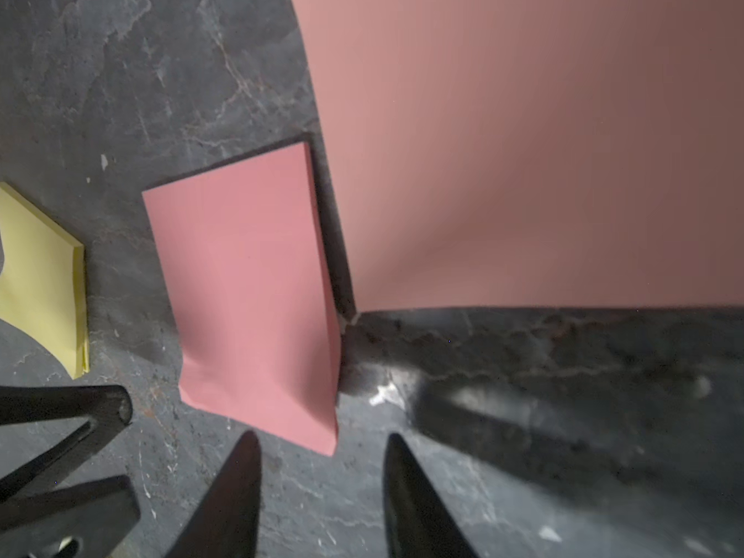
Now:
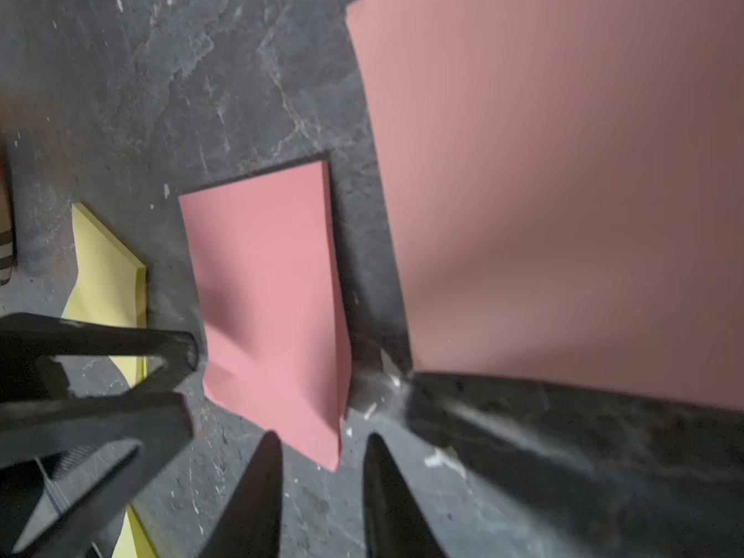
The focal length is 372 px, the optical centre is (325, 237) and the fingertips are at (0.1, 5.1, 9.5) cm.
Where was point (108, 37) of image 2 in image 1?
out of view
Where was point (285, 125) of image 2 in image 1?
[228, 86]
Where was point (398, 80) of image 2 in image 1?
[335, 37]
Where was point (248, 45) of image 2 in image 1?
[188, 4]
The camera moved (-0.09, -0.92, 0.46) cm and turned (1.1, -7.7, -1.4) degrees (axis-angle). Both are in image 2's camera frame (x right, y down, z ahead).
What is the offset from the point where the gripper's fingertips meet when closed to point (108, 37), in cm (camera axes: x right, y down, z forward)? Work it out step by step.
Match in image 1: out of view, so can't triangulate
Depth ≈ 16.0 cm
Right of the camera ≈ -9.3 cm
Down from the camera ≈ -8.0 cm
From the fingertips = (right, down, depth) - fingertips = (-9.3, -8.0, 16.0) - (0.1, 5.1, 9.5) = (-9.4, -13.1, 6.5) cm
Between the fingers? no
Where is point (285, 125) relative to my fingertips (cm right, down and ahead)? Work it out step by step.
Match in image 1: (228, 86)
Lens distortion: small, but non-square pixels can throw off triangulation
Depth ≈ 10.6 cm
Right of the camera ≈ -1.2 cm
Down from the camera ≈ -3.0 cm
From the fingertips = (right, down, depth) - fingertips = (-1.2, -3.0, 10.6) - (0.1, 5.1, 9.5) = (-1.3, -8.1, 1.1) cm
Between the fingers? no
